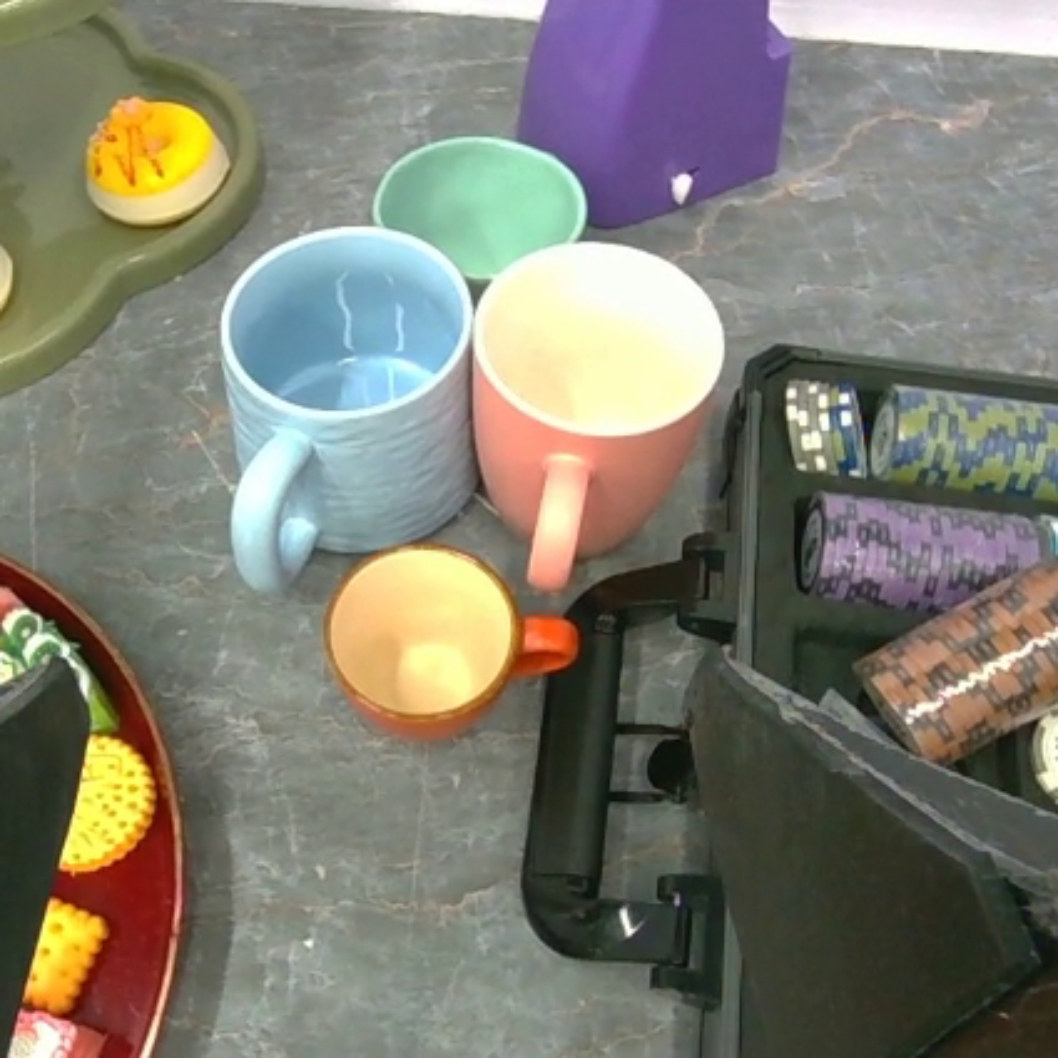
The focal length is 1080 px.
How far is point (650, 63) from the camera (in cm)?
45.1
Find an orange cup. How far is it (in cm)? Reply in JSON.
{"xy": [434, 641], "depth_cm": 36.9}
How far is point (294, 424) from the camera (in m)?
0.37
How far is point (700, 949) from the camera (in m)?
0.31
